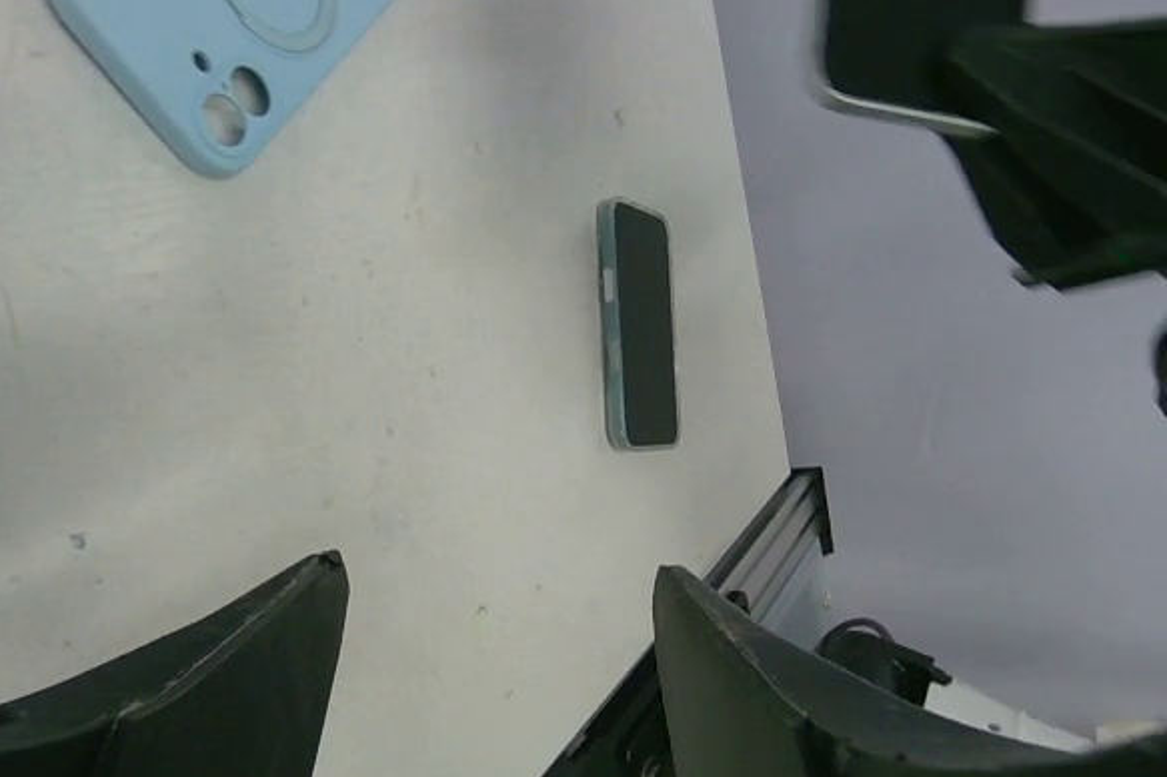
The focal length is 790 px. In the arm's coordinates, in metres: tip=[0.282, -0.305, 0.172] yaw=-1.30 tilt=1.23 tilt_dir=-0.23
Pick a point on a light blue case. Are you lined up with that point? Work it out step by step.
Light blue case: at (217, 73)
Where the gripper would land, going straight down: (111, 564)
Error right in the picture: about 0.018 m
Error up in the picture: about 0.166 m
Picture right, in the arm's axes = (cos(yaw), sin(yaw)) = (cos(-1.30), sin(-1.30)) = (0.267, -0.964)
Picture up, in the arm's axes = (-sin(yaw), cos(yaw)) = (0.964, 0.267)
Move = error right * picture right + error up * picture up = 0.018 * (0.267, -0.964) + 0.166 * (0.964, 0.267) = (0.165, 0.027) m
Target = tip + move = (0.282, -0.305) + (0.165, 0.027) = (0.447, -0.278) m
Length of the move = sqrt(0.165^2 + 0.027^2) = 0.167 m
Lined up (within 0.02 m)? 0.167 >= 0.02, so no
